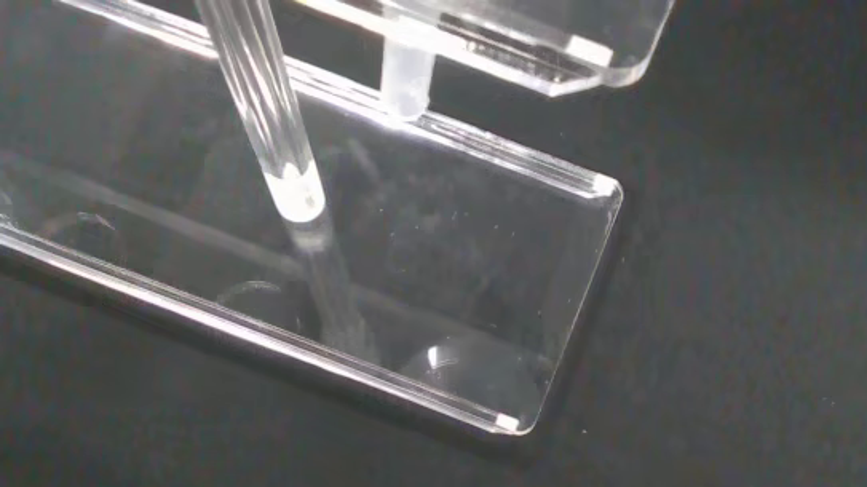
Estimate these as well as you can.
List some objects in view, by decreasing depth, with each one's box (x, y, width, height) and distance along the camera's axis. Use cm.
- clear acrylic rack: [0, 0, 623, 434]; 32.4 cm
- white powder: [263, 163, 63, 61]; 30.5 cm
- clear glass test tube: [196, 0, 130, 224]; 22.9 cm

